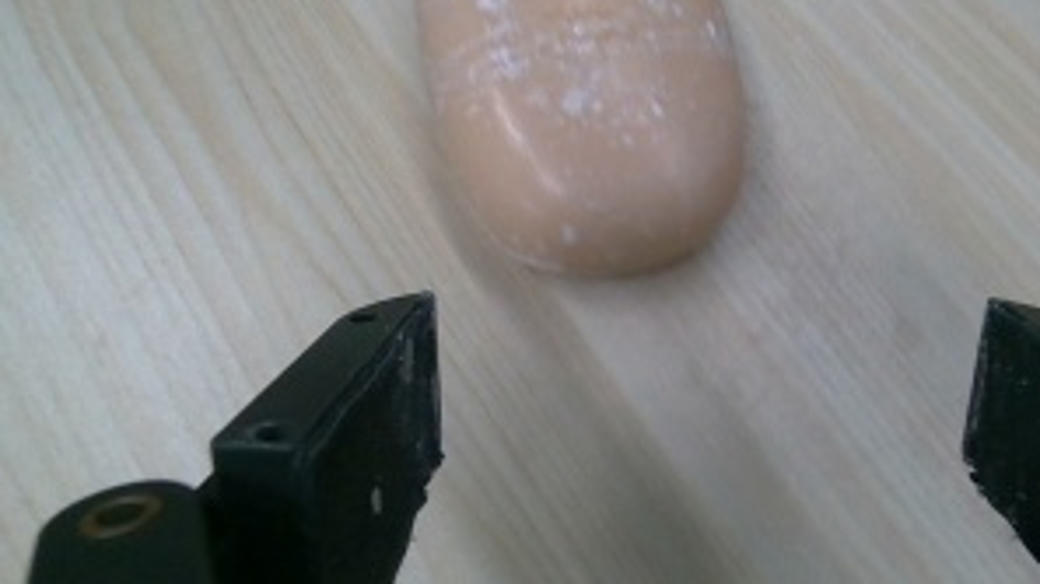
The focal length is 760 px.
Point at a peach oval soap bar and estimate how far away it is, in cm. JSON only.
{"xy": [579, 57], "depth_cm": 13.1}
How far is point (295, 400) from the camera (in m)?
0.070
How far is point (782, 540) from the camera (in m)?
0.142
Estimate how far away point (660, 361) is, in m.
0.149
